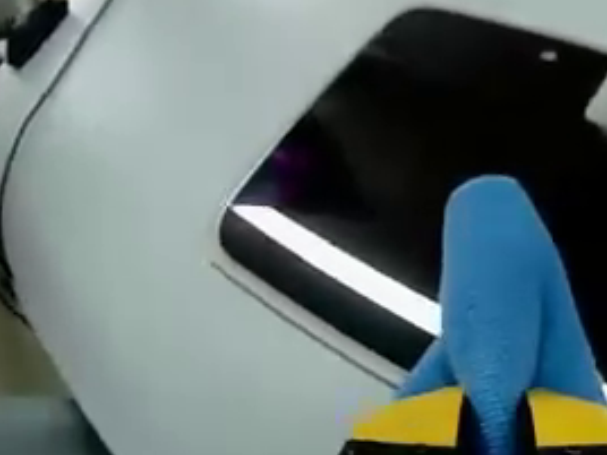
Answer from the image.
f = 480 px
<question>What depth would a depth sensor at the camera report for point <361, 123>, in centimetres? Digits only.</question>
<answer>20</answer>
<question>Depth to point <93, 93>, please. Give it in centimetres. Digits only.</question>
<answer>32</answer>
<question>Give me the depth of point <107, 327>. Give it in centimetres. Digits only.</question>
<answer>20</answer>
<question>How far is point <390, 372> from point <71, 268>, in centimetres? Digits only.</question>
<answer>18</answer>
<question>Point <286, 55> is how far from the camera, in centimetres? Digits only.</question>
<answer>25</answer>
